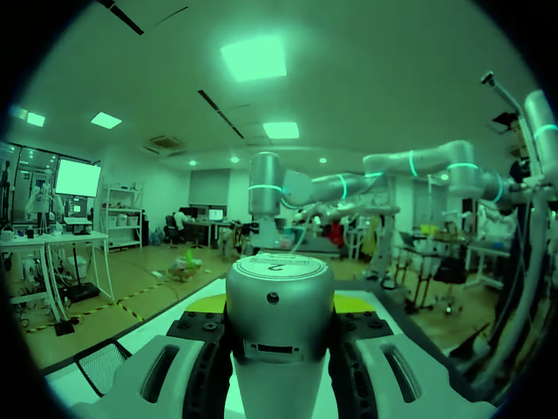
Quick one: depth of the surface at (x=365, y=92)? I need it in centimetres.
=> 183 cm
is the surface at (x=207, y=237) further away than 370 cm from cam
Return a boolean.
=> true
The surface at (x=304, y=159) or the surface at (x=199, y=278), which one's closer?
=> the surface at (x=199, y=278)
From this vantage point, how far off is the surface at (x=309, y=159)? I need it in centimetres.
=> 446 cm
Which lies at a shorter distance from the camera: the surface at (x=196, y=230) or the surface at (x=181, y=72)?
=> the surface at (x=181, y=72)
